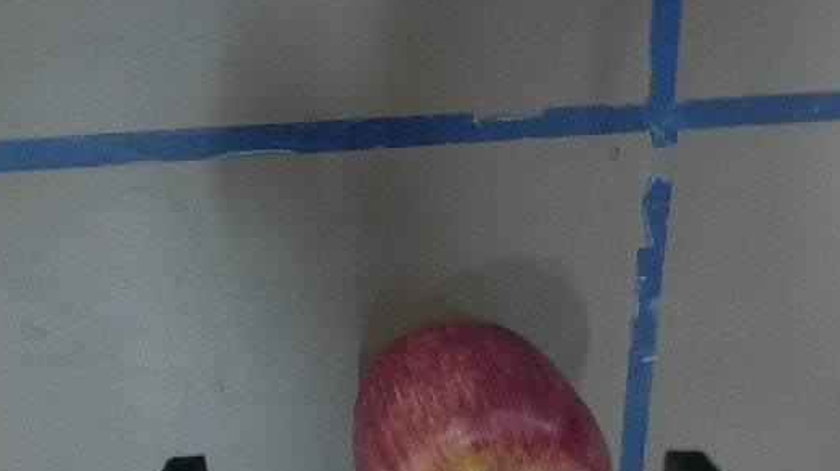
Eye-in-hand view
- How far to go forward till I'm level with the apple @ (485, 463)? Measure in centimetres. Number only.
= 3.8
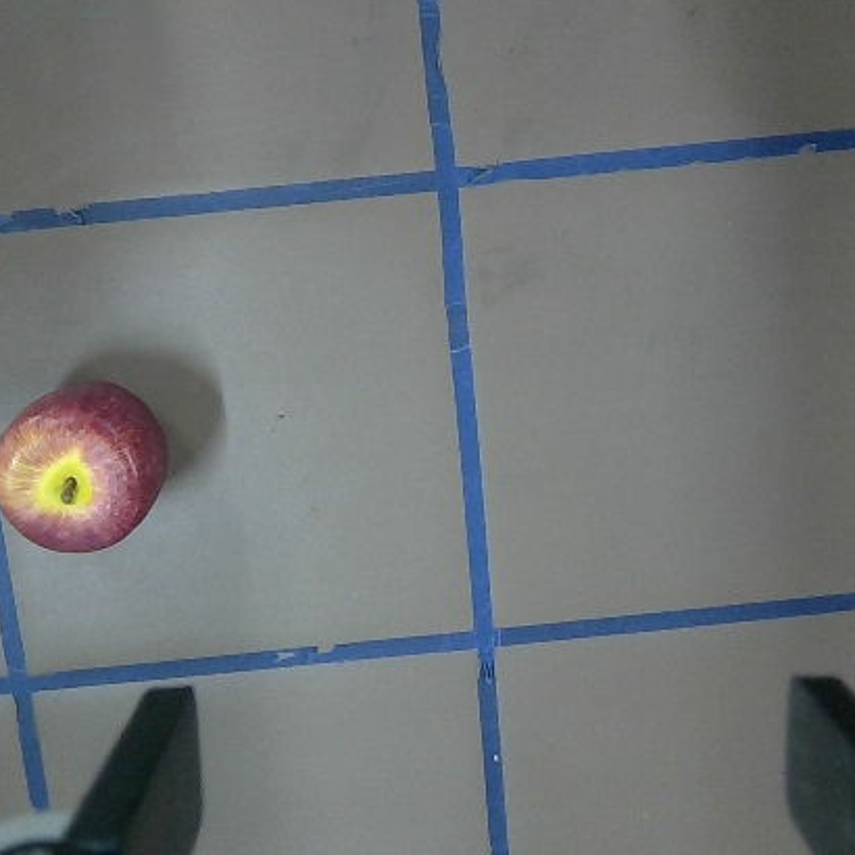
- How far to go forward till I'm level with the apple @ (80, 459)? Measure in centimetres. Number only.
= 26.6
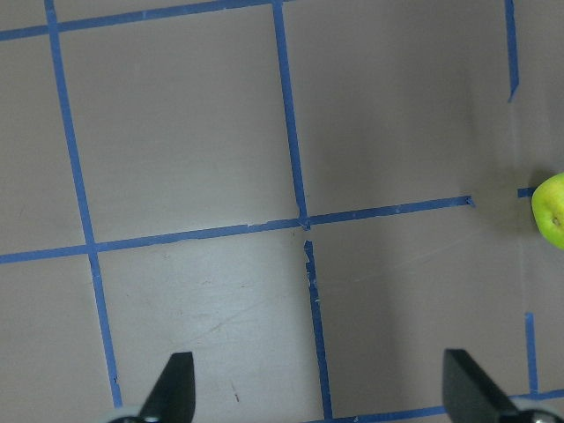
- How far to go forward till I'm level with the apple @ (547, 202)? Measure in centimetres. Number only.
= 26.1
